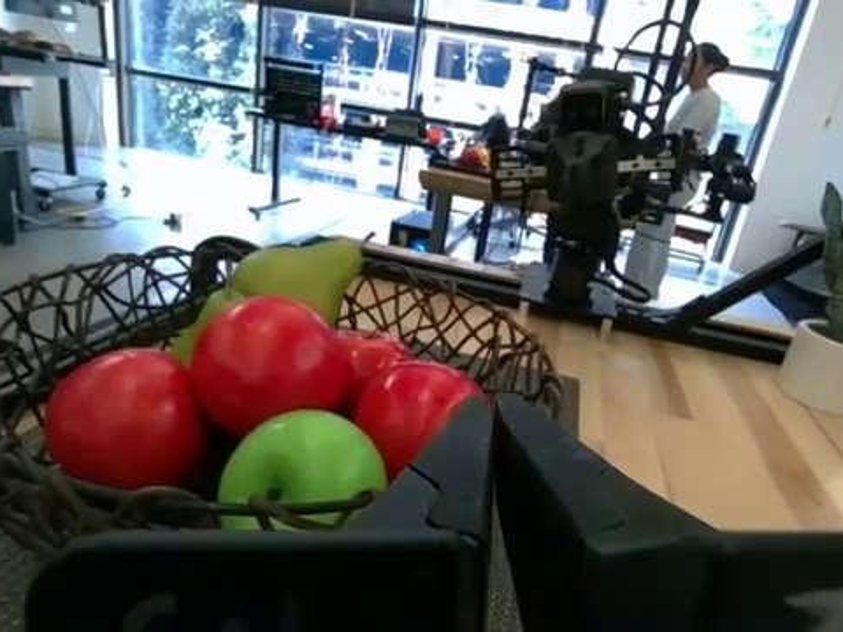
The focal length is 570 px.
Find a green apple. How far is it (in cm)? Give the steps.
Position in the image: (304, 459)
Endpoints: (231, 458), (379, 454)
Apparent span = √((379 - 231)² + (458 - 454)²) = 148 px
Actual span ≈ 7.0 cm
Depth = focal length × actual span / apparent span = 570 × 7.0 / 148 = 27.0 cm
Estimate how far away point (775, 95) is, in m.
3.577
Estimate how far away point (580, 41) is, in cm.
367.4
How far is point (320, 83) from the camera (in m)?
3.722
